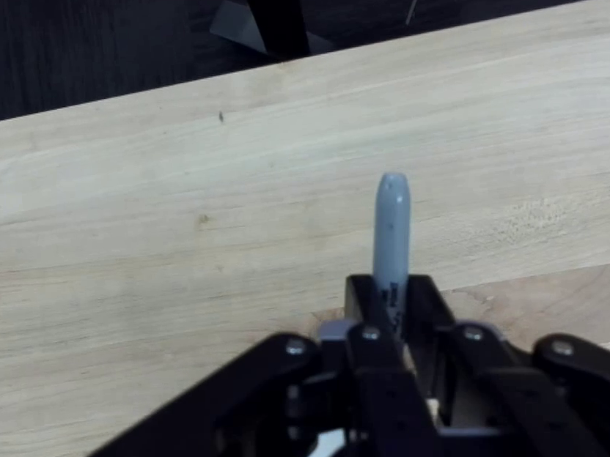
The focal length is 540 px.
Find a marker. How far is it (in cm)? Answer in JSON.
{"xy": [394, 214], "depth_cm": 16.6}
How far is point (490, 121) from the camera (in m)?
0.31
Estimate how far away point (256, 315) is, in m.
0.32
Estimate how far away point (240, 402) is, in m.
0.10
